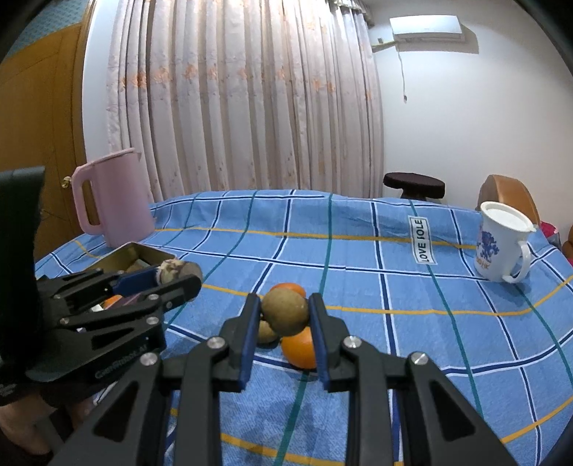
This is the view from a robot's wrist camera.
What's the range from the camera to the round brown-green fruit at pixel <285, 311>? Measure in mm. 107 millimeters
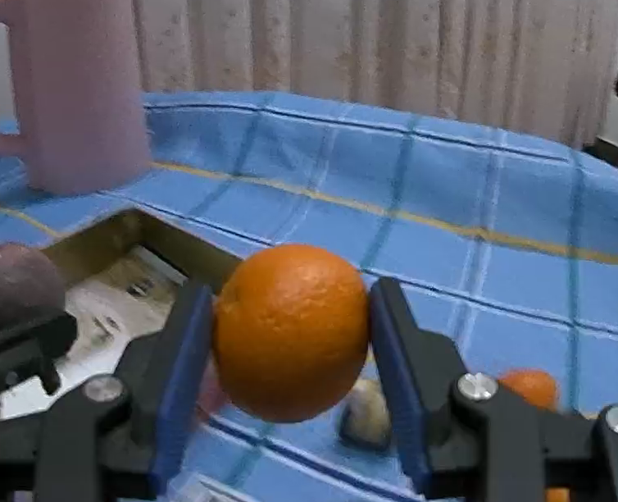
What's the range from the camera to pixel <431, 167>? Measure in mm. 421 millimeters
